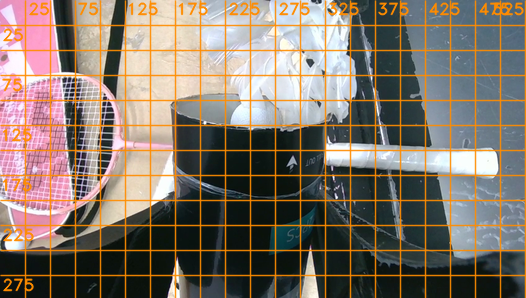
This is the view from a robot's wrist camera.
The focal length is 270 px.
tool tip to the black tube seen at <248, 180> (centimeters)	5.9
